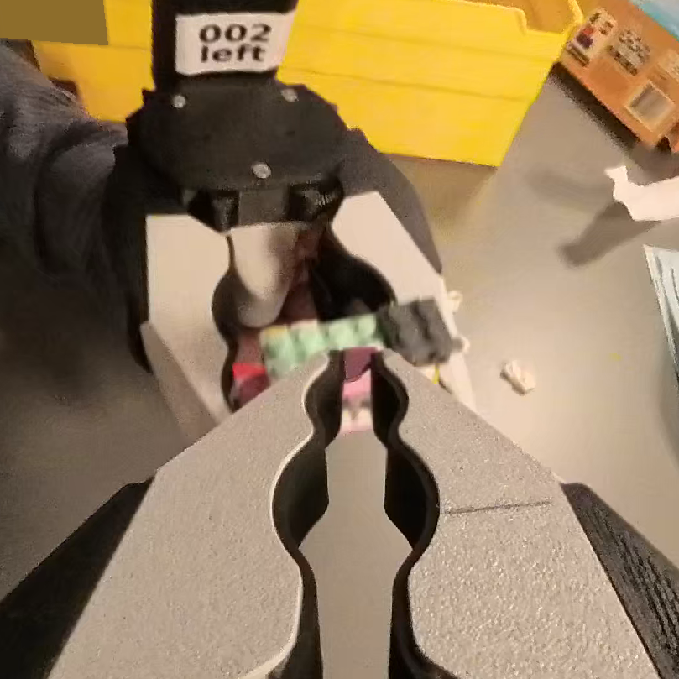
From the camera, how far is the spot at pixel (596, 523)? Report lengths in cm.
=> 8.6 cm, roughly.
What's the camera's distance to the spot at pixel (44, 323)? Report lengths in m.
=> 0.323 m or so.
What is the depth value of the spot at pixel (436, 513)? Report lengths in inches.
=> That's 3.5 in.
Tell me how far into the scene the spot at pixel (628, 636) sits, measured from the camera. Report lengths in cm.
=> Maybe 6.9 cm.
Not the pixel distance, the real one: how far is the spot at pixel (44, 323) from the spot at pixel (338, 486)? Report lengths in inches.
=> ~6.2 in
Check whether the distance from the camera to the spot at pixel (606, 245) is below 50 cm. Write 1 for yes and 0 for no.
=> 1
